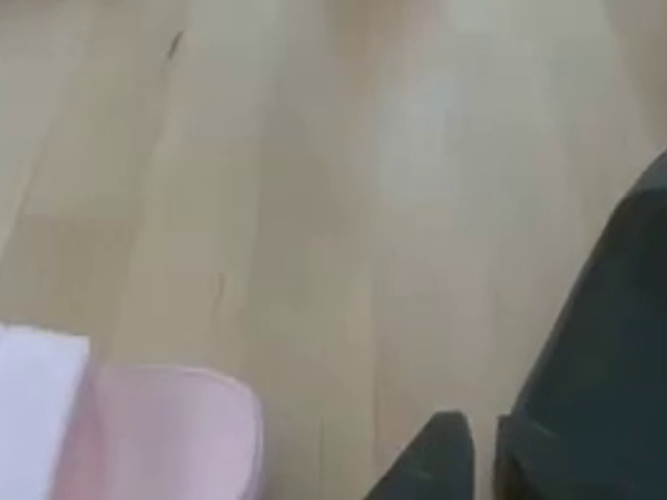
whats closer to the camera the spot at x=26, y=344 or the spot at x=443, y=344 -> spot at x=26, y=344
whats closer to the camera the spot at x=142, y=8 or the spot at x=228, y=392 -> spot at x=228, y=392
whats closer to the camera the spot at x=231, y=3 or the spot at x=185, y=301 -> spot at x=185, y=301
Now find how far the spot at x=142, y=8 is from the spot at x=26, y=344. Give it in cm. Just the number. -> 26.2
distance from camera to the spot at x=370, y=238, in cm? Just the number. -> 34.4
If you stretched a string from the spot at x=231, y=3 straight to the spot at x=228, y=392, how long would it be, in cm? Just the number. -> 26.7
